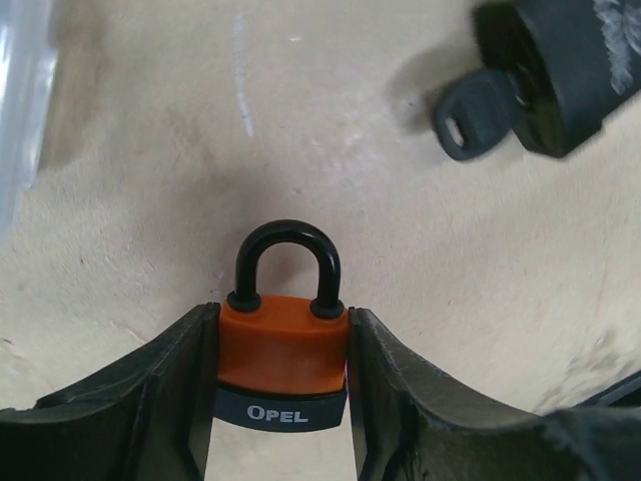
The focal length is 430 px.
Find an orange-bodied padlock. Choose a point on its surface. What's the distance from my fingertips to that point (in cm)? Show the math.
Where the fingertips would meet: pixel (284, 315), depth ≈ 14.8 cm
Orange-bodied padlock: pixel (282, 346), depth ≈ 12.8 cm
Forward = object depth − fingertip depth = 12.8 − 14.8 = -2.0 cm
Right of the fingertips ≈ 0.0 cm
Down from the fingertips ≈ 0.6 cm
Straight-line distance = √(forward² + right² + down²) = √((-2.0)² + 0.0² + 0.6²) = 2.1 cm
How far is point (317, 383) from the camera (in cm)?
13.3
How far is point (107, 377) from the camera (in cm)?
8.2
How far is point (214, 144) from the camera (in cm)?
13.7
